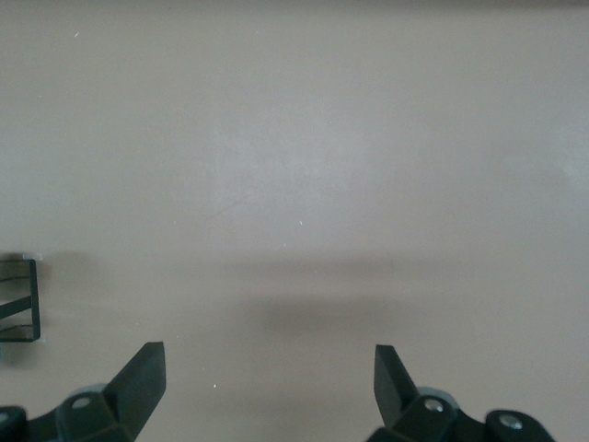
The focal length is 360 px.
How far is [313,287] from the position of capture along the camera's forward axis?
564 mm

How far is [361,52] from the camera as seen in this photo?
54.3cm

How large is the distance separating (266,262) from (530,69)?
0.505 meters

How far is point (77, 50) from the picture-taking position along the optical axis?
1.798 feet

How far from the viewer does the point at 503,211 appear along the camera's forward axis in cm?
55.4

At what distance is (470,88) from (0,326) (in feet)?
2.730

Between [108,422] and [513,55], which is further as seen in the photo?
[513,55]

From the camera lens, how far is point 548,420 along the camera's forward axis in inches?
22.53

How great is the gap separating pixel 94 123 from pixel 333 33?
15.65 inches

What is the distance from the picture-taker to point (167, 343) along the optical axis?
0.573 metres

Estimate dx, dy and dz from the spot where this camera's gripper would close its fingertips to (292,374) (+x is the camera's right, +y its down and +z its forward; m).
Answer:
(0.003, 0.185, 0.410)

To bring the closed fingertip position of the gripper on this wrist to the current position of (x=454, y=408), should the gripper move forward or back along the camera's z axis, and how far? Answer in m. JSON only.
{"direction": "back", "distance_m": 0.061}

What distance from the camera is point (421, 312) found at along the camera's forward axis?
565 millimetres

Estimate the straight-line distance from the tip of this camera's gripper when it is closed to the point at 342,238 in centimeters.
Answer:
40.5

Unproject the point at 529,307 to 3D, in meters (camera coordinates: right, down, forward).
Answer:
(0.371, 0.135, 0.562)

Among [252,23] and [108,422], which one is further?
[252,23]

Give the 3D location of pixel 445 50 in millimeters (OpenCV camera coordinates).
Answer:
(228, -264, 541)

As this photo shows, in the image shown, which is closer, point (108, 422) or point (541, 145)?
point (108, 422)

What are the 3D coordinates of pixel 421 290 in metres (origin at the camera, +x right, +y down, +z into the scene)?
(0.198, 0.108, 0.563)

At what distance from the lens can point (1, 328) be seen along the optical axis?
56.8 centimetres

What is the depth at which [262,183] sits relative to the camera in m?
0.556

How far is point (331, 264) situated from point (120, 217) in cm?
34.3

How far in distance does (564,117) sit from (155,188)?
25.35 inches

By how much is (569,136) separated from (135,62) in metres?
0.681

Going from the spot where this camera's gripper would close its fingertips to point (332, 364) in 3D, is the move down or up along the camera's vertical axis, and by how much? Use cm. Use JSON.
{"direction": "down", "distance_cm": 16.8}
